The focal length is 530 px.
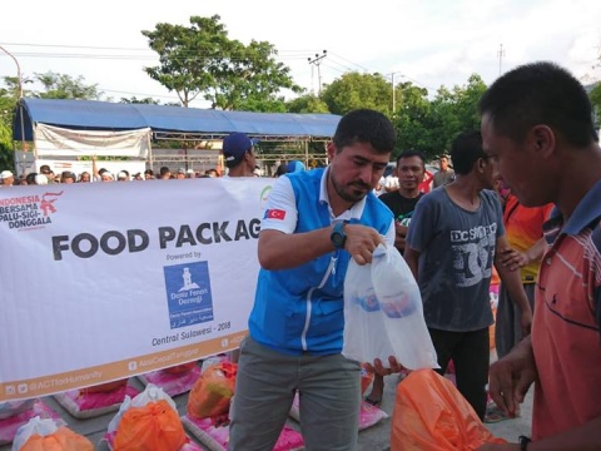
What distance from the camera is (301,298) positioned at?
2250mm

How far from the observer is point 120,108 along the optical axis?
15850 mm

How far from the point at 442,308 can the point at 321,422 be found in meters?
1.21

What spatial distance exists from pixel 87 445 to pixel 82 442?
3cm

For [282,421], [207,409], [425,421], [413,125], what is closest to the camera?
[425,421]

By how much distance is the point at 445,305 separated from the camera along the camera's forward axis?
3.19 m

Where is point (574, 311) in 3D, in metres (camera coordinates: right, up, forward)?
(0.55, -0.17, 1.10)

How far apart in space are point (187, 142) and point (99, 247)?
16595mm

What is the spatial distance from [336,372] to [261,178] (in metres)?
2.38

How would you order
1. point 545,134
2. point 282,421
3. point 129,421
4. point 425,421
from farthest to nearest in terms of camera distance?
1. point 129,421
2. point 282,421
3. point 425,421
4. point 545,134

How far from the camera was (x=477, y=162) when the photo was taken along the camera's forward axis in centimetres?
320

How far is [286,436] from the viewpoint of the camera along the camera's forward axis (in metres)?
3.50

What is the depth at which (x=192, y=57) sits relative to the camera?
38726mm

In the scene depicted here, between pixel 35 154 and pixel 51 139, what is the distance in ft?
2.01

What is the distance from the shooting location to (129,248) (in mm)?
3682

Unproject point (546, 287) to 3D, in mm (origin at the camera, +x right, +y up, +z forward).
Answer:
(569, -144, 1257)

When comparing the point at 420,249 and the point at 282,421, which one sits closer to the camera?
the point at 282,421

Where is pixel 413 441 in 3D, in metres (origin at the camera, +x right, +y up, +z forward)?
(0.42, -0.80, 1.98)

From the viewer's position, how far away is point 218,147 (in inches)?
837

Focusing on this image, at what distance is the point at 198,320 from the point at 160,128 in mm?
13016

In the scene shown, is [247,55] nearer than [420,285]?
No

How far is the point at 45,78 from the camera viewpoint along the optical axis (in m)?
61.0

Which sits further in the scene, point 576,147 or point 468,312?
point 468,312
